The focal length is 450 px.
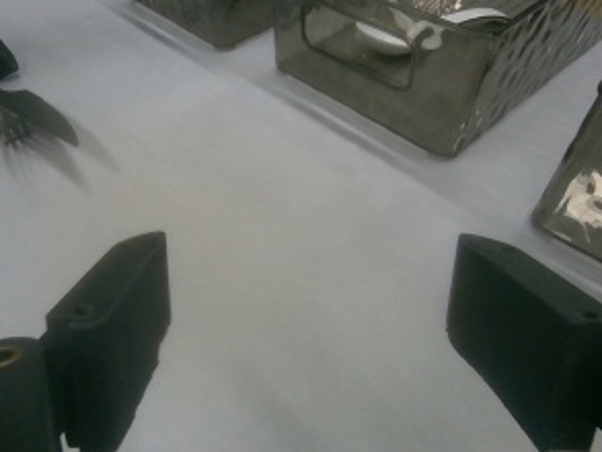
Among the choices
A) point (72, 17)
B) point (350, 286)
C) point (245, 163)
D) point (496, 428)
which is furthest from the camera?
point (72, 17)

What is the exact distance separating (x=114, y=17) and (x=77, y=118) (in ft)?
0.478

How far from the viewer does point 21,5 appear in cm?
40.5

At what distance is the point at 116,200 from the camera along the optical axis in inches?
9.75

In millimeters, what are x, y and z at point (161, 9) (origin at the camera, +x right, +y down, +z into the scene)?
(-121, -188, 379)

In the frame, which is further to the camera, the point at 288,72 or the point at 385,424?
the point at 288,72

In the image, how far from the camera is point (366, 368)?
0.186 metres

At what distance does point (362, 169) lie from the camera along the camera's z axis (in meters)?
0.262

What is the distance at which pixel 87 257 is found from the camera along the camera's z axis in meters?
0.222

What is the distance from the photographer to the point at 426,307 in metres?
0.205

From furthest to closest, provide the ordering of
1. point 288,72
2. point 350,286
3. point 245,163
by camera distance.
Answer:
point 288,72 > point 245,163 > point 350,286

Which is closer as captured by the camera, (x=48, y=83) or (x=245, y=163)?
(x=245, y=163)

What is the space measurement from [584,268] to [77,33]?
1.328ft

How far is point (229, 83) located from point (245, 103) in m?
0.029

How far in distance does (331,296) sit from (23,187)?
194mm

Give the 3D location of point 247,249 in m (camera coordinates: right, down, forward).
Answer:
(-0.027, 0.012, 0.225)

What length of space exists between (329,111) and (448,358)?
0.174 metres

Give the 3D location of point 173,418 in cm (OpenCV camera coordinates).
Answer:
(-5.1, 7.6, 17.2)

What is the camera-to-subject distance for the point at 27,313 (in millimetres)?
201

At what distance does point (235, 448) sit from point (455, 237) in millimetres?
144

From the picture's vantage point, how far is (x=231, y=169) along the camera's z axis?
0.862ft

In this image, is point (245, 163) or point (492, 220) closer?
point (492, 220)

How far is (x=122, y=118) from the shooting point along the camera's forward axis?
296 millimetres
